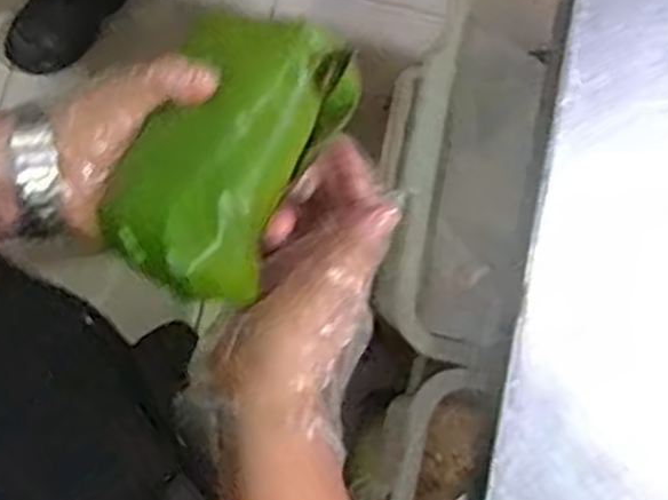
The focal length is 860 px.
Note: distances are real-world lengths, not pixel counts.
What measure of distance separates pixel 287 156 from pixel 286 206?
1.54 inches

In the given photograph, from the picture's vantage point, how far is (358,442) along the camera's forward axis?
75.4 cm

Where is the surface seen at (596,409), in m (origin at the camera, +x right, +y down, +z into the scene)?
(0.167, 0.100, 0.597)

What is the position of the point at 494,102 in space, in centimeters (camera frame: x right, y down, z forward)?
(15.7, -14.7, 86.2)

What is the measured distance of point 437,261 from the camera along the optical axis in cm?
85.8

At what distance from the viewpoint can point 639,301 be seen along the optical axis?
1.984ft

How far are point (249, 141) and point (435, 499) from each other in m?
0.47

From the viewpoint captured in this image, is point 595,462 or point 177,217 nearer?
point 177,217

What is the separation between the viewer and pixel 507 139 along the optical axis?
0.85m

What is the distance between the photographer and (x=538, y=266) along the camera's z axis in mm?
595

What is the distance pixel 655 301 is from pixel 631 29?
18.9 centimetres

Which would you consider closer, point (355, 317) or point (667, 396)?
point (355, 317)

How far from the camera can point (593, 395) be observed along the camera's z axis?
1.957 ft

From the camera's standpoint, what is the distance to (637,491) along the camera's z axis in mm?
597

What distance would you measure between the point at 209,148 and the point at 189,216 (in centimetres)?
3.4

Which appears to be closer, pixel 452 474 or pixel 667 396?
pixel 667 396

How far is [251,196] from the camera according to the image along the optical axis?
404 millimetres

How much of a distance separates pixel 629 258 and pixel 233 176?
31.8 centimetres

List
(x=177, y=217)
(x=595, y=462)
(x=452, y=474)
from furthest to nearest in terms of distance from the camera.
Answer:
(x=452, y=474) > (x=595, y=462) > (x=177, y=217)

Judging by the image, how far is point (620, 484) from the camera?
596 mm

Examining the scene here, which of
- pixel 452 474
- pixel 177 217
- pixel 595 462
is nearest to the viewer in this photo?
pixel 177 217

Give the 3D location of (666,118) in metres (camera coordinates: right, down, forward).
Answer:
(0.228, -0.093, 0.621)

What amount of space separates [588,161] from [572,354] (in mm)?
128
